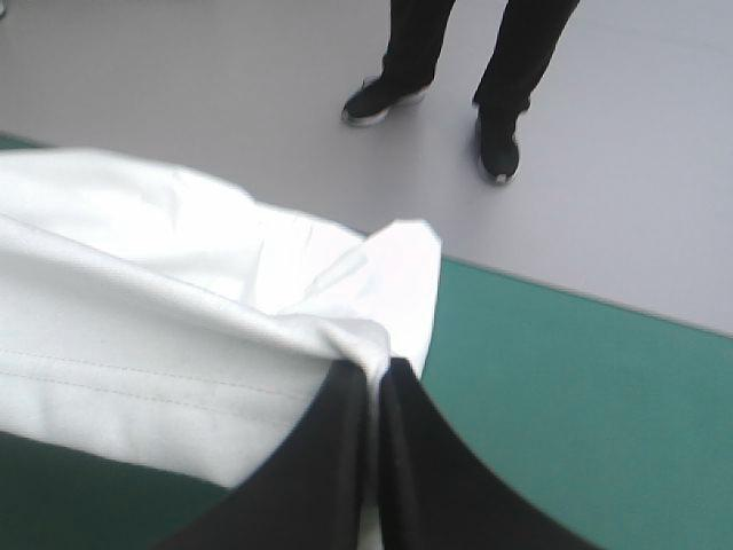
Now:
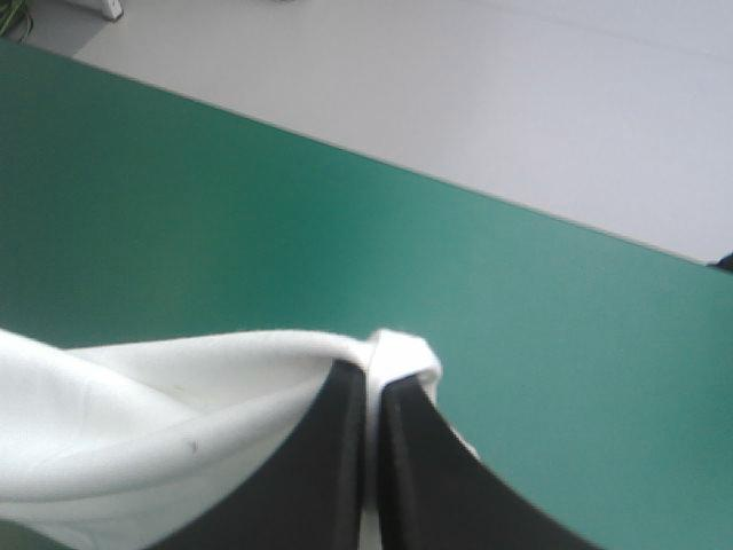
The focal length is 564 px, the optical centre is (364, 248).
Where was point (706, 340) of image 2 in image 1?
[674, 468]
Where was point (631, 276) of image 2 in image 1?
[562, 366]
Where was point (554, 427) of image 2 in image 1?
out of view
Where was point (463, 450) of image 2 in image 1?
on the gripper
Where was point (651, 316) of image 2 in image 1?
[592, 433]
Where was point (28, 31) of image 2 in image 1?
out of view
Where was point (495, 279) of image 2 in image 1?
hidden
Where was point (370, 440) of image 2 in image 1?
on the gripper
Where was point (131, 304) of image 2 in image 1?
out of view
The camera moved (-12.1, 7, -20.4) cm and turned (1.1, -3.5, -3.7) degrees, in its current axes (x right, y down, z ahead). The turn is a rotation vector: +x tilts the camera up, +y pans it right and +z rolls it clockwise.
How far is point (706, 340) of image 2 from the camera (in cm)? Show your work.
Same point in image 1: (674, 468)
Lens distortion: small
Corrected for the turn = (674, 468) rotated by (-1.1, 3.5, 3.7) degrees = (707, 510)
Shift in y = 510 - 340 = 170 px
Pixels from centre = 510 - 248 = 262 px
Depth = (focal length * move down - pixels from centre * move ahead) / shift = (564 * 7 - 262 * (-20.4)) / 170 = (3948 - (-5344.8)) / 170 = 9292.8 / 170 = 54.7 cm
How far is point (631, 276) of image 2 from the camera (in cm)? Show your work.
Same point in image 1: (562, 366)
Lens distortion: small
Corrected for the turn = (562, 366) rotated by (-1.1, 3.5, 3.7) degrees = (594, 394)
Shift in y = 394 - 276 = 118 px
Pixels from centre = 394 - 248 = 146 px
Depth = (focal length * move down - pixels from centre * move ahead) / shift = (564 * 7 - 146 * (-20.4)) / 118 = (3948 - (-2978.4)) / 118 = 6926.4 / 118 = 58.7 cm
